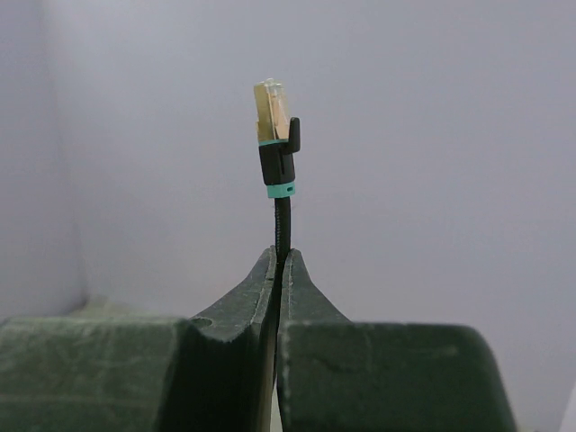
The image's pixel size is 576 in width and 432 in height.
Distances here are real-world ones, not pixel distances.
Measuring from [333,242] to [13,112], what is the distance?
77.8cm

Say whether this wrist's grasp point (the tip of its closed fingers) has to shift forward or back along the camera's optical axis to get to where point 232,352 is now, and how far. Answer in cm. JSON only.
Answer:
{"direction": "back", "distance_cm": 10.4}

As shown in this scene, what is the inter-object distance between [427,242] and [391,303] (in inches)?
5.90

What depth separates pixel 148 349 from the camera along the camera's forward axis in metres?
0.033

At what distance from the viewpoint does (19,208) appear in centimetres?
83.4

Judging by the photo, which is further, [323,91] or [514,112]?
[323,91]

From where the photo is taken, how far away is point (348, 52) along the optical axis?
2.020 feet

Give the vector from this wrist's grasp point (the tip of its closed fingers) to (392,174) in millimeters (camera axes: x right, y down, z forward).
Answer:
(184, -91, 495)

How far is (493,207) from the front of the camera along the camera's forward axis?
60.2 centimetres

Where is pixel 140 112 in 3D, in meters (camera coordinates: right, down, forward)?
(-0.347, -0.228, 0.794)

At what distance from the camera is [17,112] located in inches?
31.73

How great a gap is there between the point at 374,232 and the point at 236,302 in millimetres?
621

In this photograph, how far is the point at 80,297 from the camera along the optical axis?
1.026 m

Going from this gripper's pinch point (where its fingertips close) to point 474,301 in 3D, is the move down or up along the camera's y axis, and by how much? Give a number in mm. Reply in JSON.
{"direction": "down", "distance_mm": 145}

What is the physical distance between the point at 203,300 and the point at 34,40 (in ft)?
2.394

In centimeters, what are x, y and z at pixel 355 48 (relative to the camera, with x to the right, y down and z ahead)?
(10.4, -28.8, 61.1)

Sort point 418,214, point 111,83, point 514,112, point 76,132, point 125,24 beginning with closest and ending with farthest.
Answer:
point 514,112 < point 418,214 < point 125,24 < point 111,83 < point 76,132

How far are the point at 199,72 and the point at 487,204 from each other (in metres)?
0.604

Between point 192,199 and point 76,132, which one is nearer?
point 192,199

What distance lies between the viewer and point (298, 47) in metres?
0.642

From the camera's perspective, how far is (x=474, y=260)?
63.5 centimetres

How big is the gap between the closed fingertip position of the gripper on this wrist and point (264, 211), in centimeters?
60.8

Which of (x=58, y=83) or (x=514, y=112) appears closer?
(x=514, y=112)

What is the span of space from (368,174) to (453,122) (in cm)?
16.6

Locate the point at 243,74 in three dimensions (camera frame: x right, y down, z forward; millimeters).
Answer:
(-101, -274, 691)

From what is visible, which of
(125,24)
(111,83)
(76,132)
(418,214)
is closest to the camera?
(418,214)

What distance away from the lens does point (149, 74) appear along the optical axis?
0.760 metres
